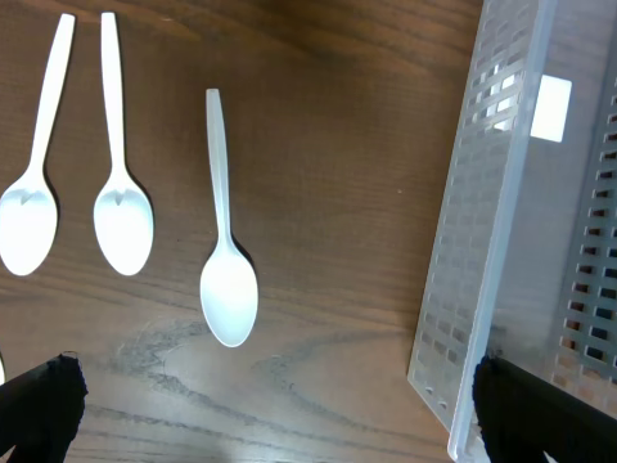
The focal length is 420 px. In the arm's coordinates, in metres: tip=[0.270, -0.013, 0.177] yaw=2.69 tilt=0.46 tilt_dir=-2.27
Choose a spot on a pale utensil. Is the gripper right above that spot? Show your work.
Pale utensil: pixel (27, 207)
Where the gripper would land: (240, 278)
Gap right in the picture ≈ -0.137 m
Gap up in the picture ≈ 0.046 m
Picture right, in the arm's axes = (cos(yaw), sin(yaw)) = (cos(2.69), sin(2.69)) = (-0.900, 0.436)
Picture up, in the arm's axes = (-sin(yaw), cos(yaw)) = (-0.436, -0.900)
Move = gap right × picture right + gap up × picture up = -0.137 × (-0.900, 0.436) + 0.046 × (-0.436, -0.900) = (0.103, -0.101) m
Target = tip + move = (0.270, -0.013) + (0.103, -0.101) = (0.373, -0.114) m
Distance to move = √(0.103² + (-0.101)²) = 0.144 m
Lined up (within 0.02 m)? 0.144 ≥ 0.02, so no
